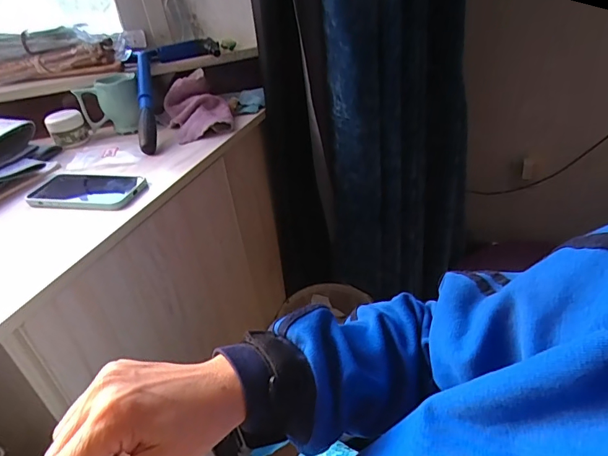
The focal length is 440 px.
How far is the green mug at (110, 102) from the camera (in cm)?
81.9
